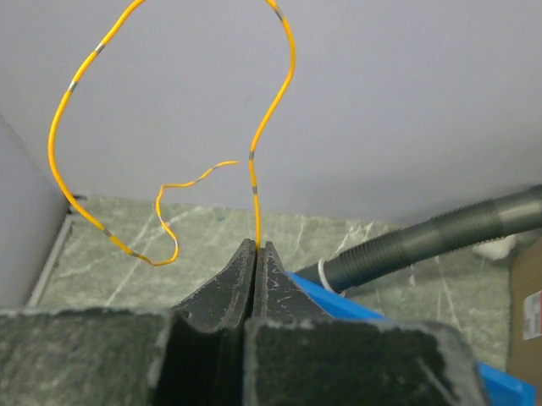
<question>Is the spot at pixel (468, 57) nearer to the camera than the spot at pixel (319, 103), or the other way round? Use a full sentence.</question>
<answer>Looking at the spot at pixel (319, 103) and the spot at pixel (468, 57), the camera sits closer to the spot at pixel (468, 57).</answer>
<question>Is the spot at pixel (40, 87) nearer to the camera than the spot at pixel (232, 19), or the other way round? Use a full sentence.</question>
<answer>Looking at the spot at pixel (232, 19) and the spot at pixel (40, 87), the camera sits closer to the spot at pixel (232, 19).</answer>
<question>Is the spot at pixel (386, 213) nearer to the camera than the spot at pixel (480, 73), or the other way round? Use a full sentence.</question>
<answer>Looking at the spot at pixel (480, 73) and the spot at pixel (386, 213), the camera sits closer to the spot at pixel (480, 73).</answer>
<question>what is distance of the spot at pixel (29, 36) to the camera
Give it in cm. Use a full sentence.</question>
<answer>Seen from the camera, the spot at pixel (29, 36) lies at a depth of 35.9 centimetres.</answer>
